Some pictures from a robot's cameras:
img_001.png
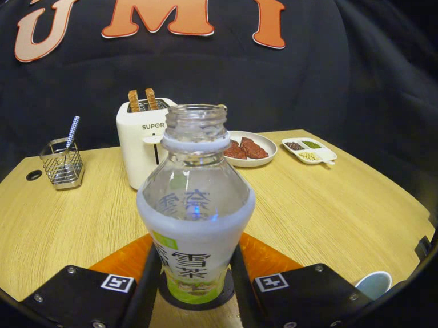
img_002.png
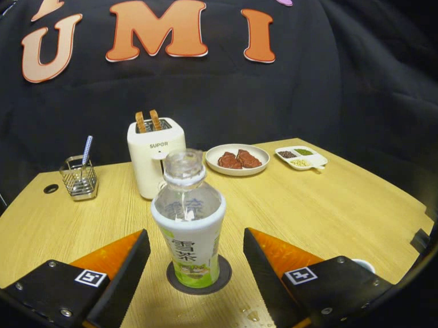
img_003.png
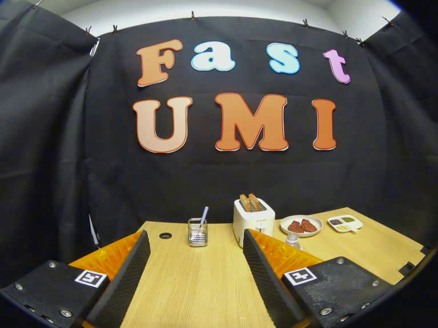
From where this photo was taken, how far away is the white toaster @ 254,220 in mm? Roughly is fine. 596 millimeters from the camera.
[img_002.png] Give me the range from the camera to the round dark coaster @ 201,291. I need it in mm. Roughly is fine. I'd say 201 millimeters.
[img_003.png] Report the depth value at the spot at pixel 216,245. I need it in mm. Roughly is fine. 648 millimeters or so.
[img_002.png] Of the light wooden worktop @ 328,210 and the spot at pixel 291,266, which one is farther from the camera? The light wooden worktop @ 328,210 is further away.
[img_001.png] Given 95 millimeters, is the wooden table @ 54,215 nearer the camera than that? No
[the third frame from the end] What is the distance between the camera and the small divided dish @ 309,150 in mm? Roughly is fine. Somewhere near 541 millimeters.
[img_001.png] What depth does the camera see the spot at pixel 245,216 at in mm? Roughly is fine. Its depth is about 85 millimeters.
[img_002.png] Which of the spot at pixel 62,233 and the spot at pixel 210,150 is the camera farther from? I think the spot at pixel 210,150.
